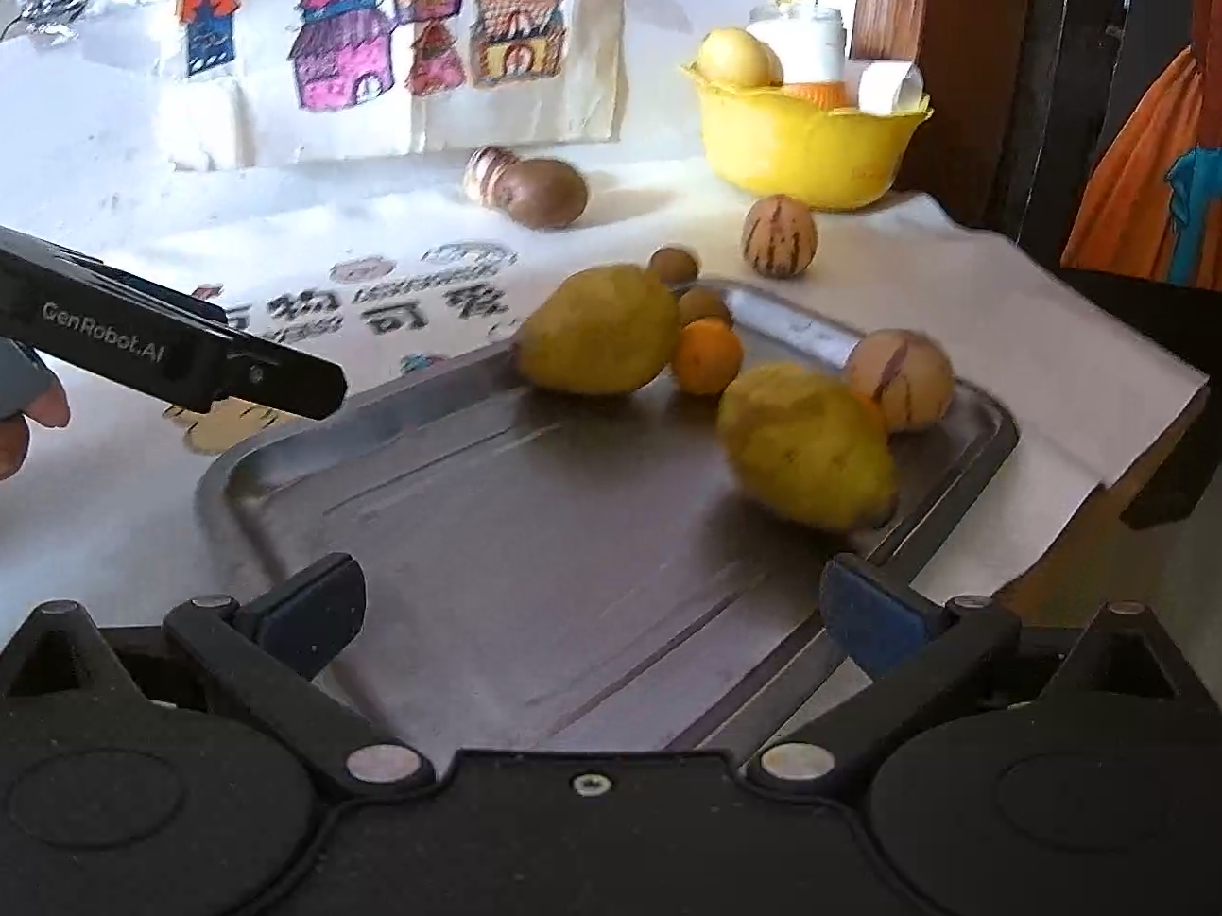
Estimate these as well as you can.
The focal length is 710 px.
(1) Is the striped melon closer to the right or left edge of the photo?
Solution: right
(2) Wiping the photo from its right edge toward its left edge, which gets reached sooner, the striped melon or the small orange at <706, 353>?
Solution: the striped melon
(3) If you ran a tape measure from the lens to each object, which of the kiwi or the small orange at <706, 353> would give the larger reading?
Solution: the kiwi
(4) If the camera had to face away from the yellow bowl at <804, 143>, which way would it rotate, right or left?
Solution: left
(5) If I tell someone to run a cable straight from the camera to one object, which needs more cable, the kiwi or the striped melon?
Solution: the kiwi
(6) Suppose the yellow bowl at <804, 143> gets bumped leftward in the photo. Does that move it toward the centre?
Solution: yes
